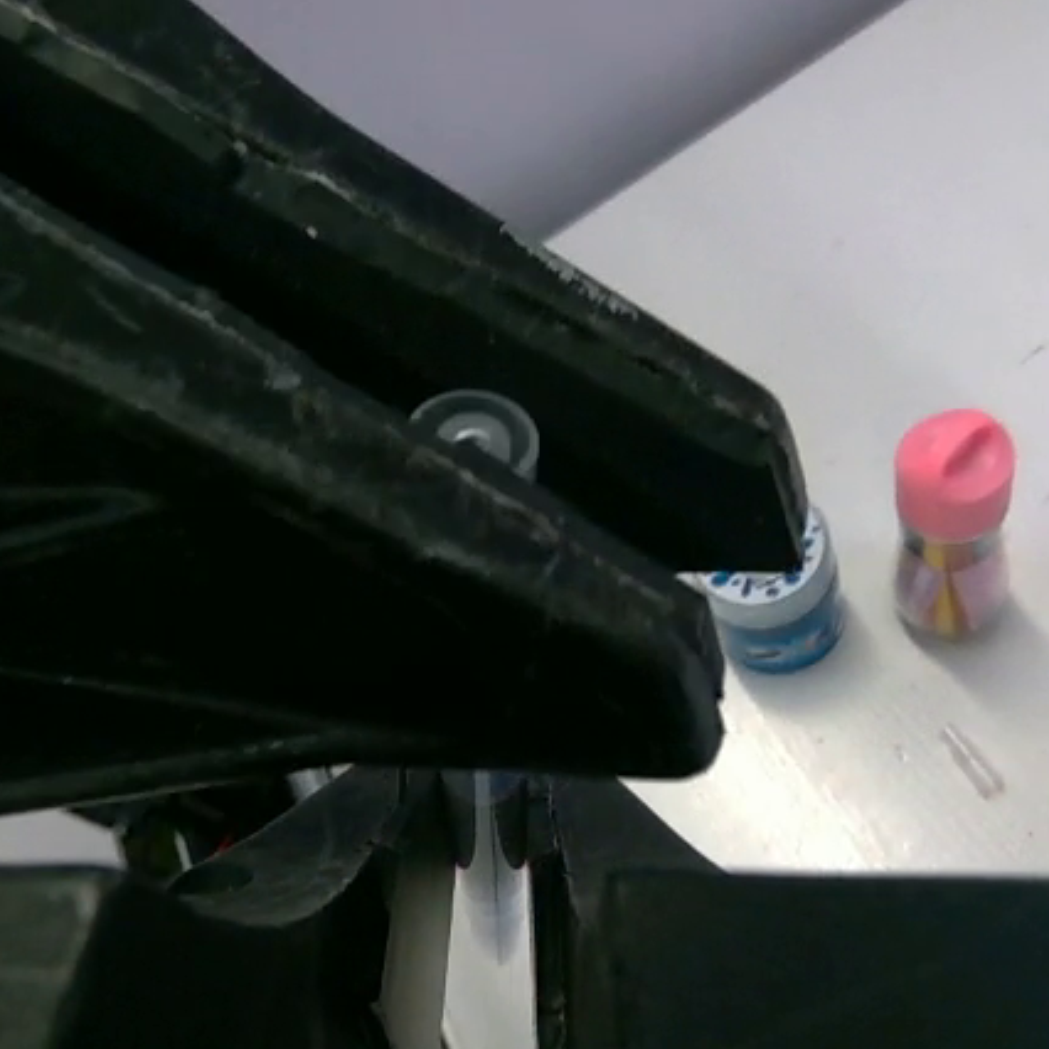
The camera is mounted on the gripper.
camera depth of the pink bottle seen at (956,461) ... 35 centimeters.
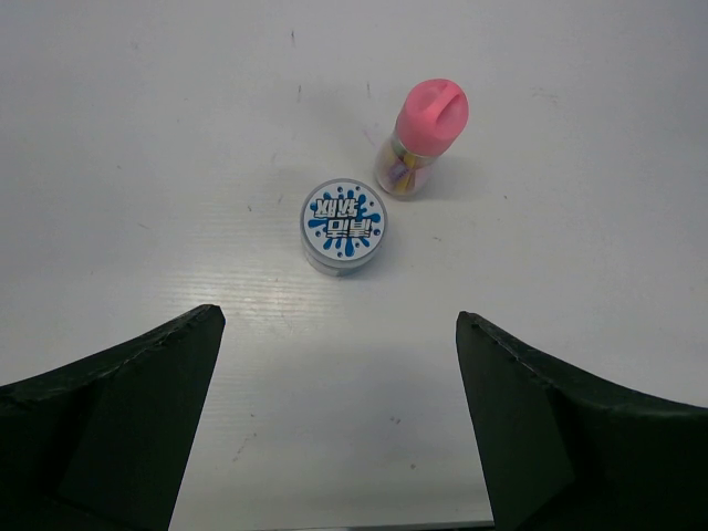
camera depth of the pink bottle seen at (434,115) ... 26 centimeters.
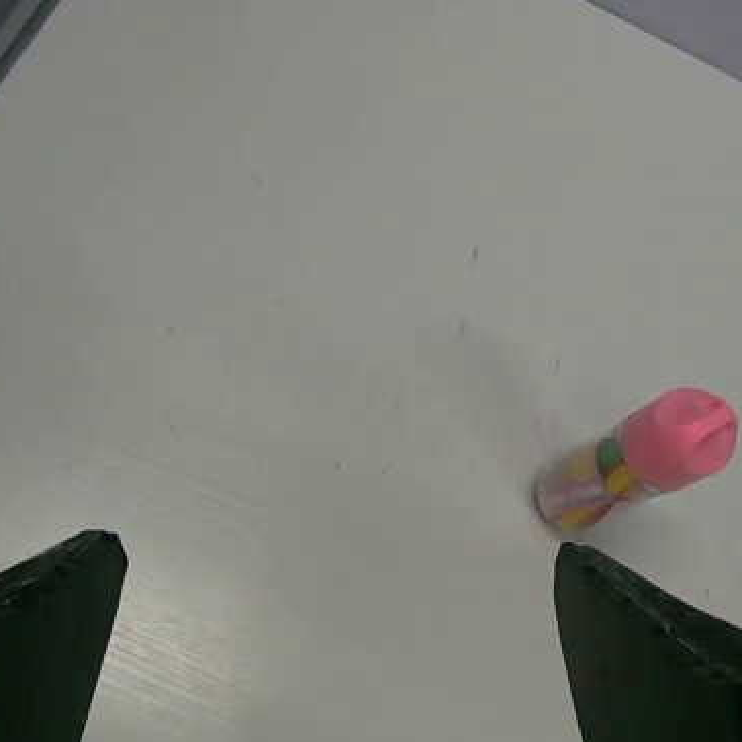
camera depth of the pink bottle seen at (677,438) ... 34 centimeters.
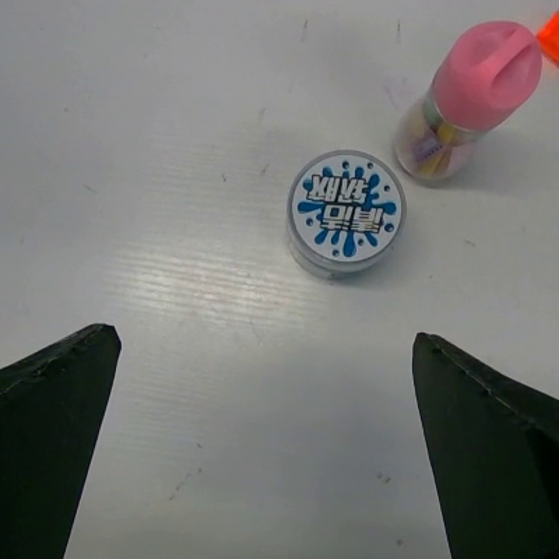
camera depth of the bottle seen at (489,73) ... 23 centimeters.
